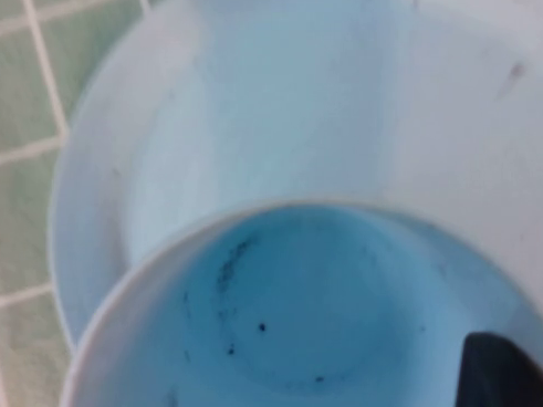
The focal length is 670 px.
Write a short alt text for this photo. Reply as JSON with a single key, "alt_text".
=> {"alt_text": "Close-up looking down into a blue-lined cup with dark specks inside, next to a pale round dish on green tiles."}
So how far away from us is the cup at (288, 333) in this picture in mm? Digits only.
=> 197
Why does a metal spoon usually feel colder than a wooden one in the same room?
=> Metal conducts heat away from your hand faster than wood does, so it feels colder even at the same temperature.
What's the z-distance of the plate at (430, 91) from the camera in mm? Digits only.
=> 222
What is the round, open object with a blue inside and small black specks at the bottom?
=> It looks like a cup, seen from above.
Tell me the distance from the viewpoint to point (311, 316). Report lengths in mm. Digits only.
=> 197
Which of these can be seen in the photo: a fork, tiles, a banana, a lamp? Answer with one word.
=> Tiles
